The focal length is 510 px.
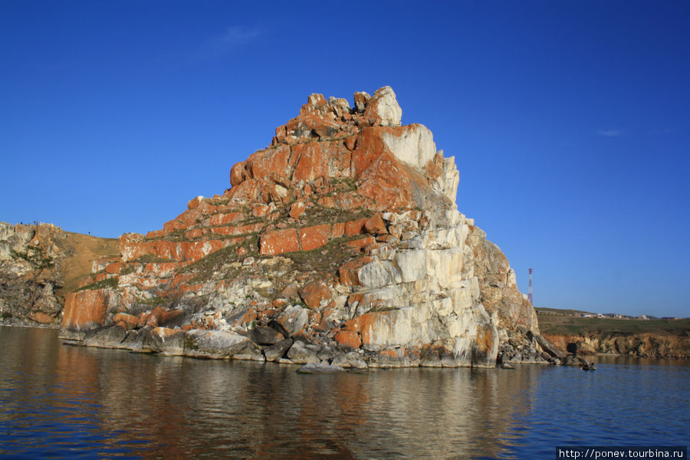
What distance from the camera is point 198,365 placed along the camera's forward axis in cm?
4700

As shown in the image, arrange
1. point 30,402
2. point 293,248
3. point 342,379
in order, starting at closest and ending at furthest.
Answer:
point 30,402, point 342,379, point 293,248

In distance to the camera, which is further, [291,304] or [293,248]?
[293,248]

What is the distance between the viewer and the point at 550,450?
76.1ft

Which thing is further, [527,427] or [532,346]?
[532,346]

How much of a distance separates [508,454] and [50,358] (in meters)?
41.7

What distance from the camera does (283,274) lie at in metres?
63.7

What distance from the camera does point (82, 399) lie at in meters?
28.0

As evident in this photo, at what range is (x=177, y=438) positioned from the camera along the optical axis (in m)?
20.9

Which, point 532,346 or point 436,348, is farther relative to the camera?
point 532,346

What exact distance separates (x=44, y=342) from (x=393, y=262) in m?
44.8

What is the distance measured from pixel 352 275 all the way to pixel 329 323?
6.60 meters

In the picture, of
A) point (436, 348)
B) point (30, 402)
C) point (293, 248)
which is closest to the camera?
point (30, 402)

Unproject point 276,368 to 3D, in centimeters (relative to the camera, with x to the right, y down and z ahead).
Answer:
(-639, 1289, 4731)

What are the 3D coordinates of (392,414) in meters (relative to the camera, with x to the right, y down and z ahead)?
(2.72, 10.47, 28.84)

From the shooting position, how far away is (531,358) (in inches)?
3031

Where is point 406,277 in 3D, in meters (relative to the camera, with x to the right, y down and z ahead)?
(7.18, 5.57, 59.09)

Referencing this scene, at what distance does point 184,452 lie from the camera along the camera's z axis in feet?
62.2

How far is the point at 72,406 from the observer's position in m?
26.1

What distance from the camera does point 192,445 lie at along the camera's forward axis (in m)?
20.1

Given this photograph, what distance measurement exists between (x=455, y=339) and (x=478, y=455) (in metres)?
38.8

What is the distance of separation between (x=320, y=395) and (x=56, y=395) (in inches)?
617

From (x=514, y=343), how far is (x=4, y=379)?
66857 mm
